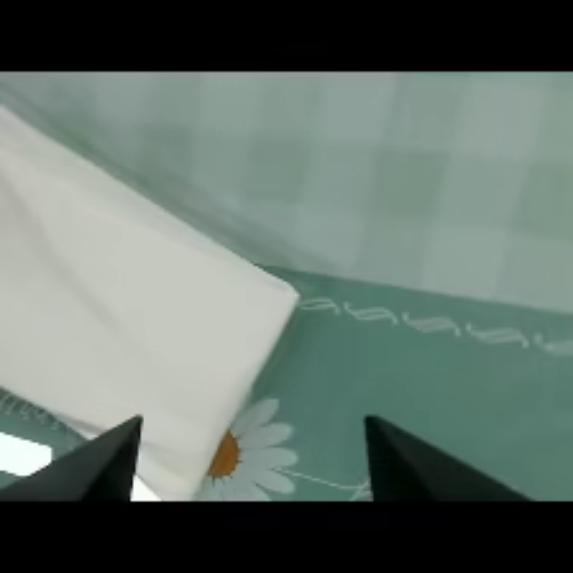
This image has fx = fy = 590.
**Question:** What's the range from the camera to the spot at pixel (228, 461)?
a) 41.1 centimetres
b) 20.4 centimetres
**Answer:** a

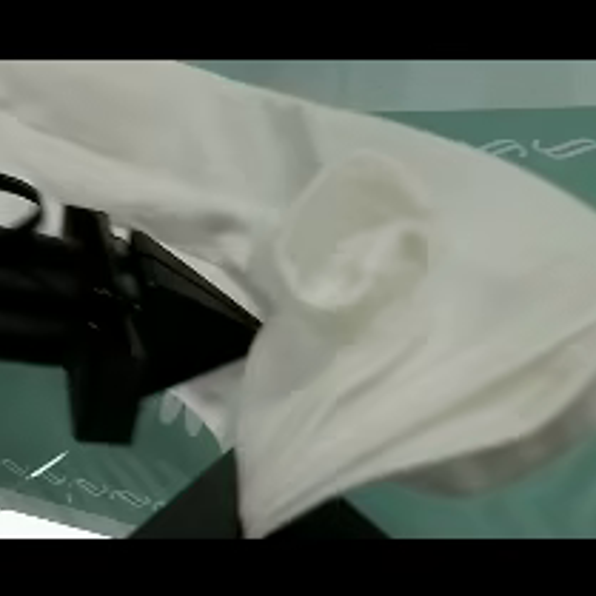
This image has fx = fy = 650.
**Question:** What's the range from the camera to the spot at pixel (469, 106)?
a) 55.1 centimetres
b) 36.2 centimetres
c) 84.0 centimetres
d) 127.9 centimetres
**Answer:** b

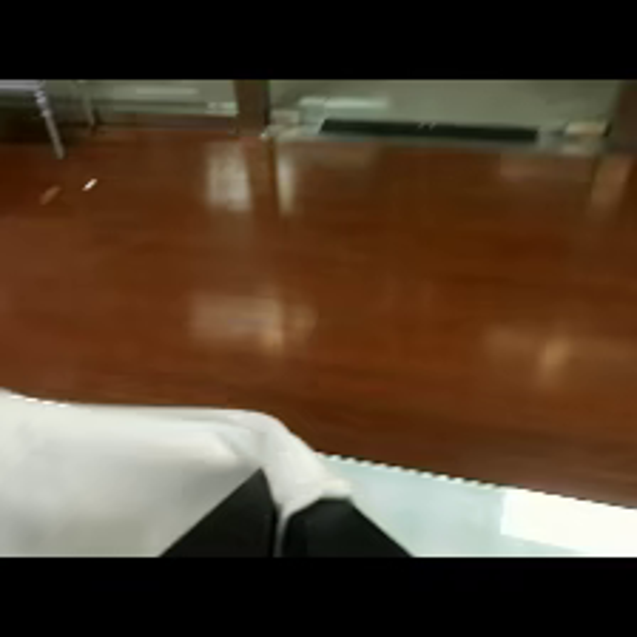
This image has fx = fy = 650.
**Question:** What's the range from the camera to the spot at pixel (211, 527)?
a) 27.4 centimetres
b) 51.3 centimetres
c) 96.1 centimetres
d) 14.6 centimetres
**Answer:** d

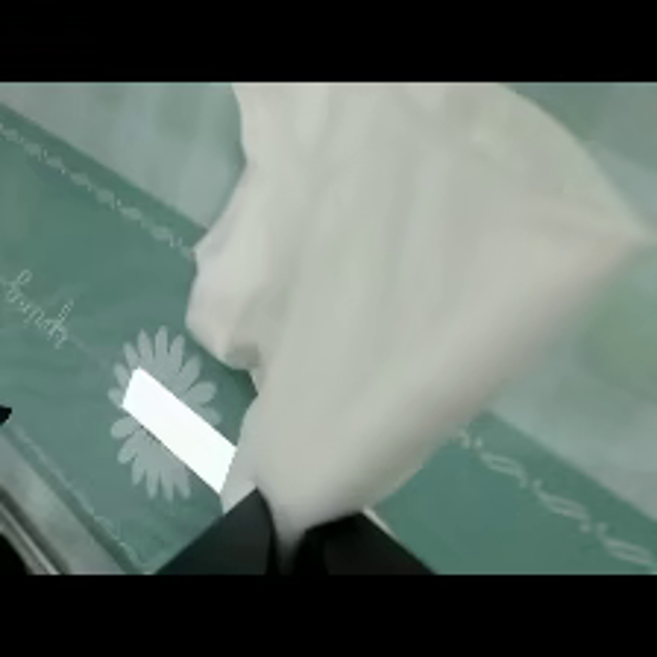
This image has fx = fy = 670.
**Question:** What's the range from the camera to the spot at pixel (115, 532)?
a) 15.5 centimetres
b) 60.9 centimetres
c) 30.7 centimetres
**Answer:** b

